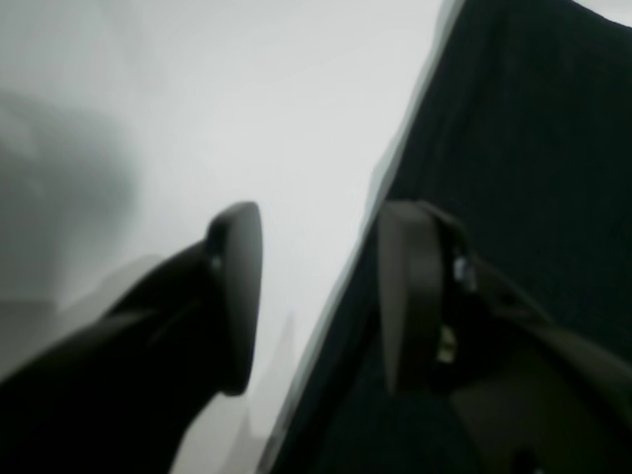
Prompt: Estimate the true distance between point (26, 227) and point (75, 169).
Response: ~3.3cm

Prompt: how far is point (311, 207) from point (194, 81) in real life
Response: ~8.2cm

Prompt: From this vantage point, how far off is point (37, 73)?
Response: ~21.2cm

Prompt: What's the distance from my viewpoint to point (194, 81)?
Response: ~21.6cm

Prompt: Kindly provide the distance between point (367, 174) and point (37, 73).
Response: ~16.1cm

